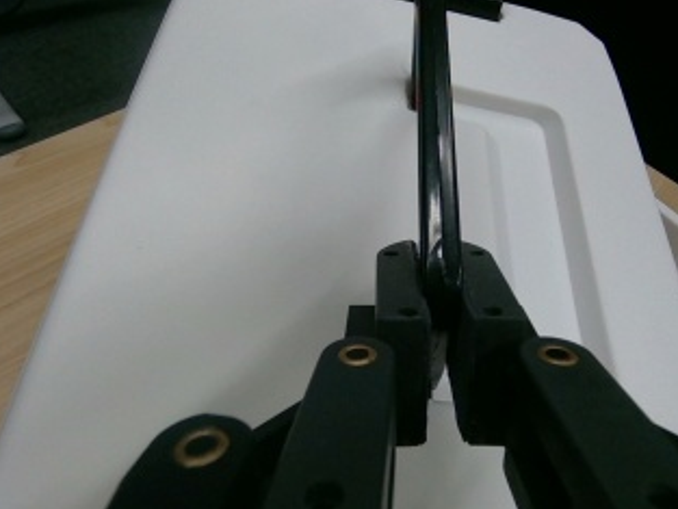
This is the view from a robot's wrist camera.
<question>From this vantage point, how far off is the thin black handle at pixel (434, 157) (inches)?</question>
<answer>3.7 inches from the camera.</answer>
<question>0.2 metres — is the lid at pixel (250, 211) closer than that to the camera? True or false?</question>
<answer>true</answer>
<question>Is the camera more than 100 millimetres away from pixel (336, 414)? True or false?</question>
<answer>false</answer>
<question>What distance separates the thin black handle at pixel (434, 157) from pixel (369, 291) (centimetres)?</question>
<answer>Roughly 6.7 centimetres.</answer>
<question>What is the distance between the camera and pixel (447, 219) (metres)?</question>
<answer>Roughly 0.090 metres from the viewpoint.</answer>
